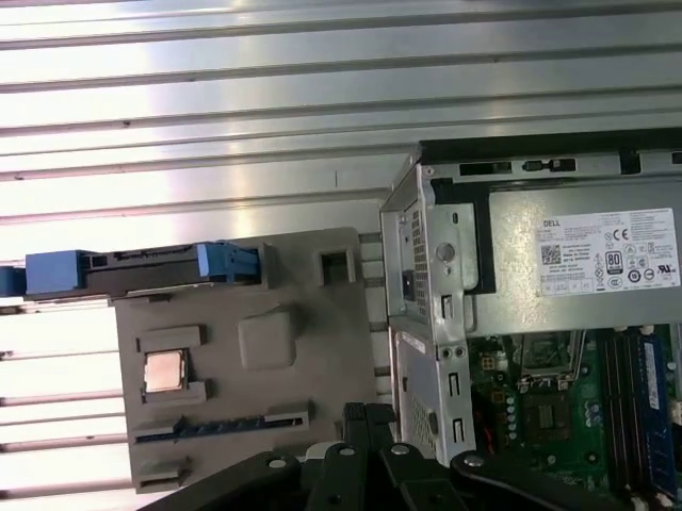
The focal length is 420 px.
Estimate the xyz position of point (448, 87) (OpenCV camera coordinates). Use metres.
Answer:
(0.101, -0.160, 0.389)

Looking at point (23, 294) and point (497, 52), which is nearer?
point (23, 294)

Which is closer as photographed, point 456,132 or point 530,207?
point 530,207

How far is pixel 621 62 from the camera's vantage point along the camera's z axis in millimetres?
395

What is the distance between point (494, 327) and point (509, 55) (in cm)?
29.6

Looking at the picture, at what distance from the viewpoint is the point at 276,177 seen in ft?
1.252

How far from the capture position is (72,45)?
38.4 centimetres

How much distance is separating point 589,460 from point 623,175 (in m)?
0.267

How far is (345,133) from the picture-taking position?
38.5 centimetres

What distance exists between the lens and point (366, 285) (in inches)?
14.90

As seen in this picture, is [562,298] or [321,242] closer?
[562,298]

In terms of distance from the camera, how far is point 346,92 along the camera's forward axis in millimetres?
386

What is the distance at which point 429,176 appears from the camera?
0.702ft

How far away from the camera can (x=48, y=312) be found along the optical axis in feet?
1.224

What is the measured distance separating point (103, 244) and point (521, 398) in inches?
15.35

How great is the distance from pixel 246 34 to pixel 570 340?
1.284 ft

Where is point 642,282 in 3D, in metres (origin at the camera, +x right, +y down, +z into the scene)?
(0.162, 0.012, 0.223)
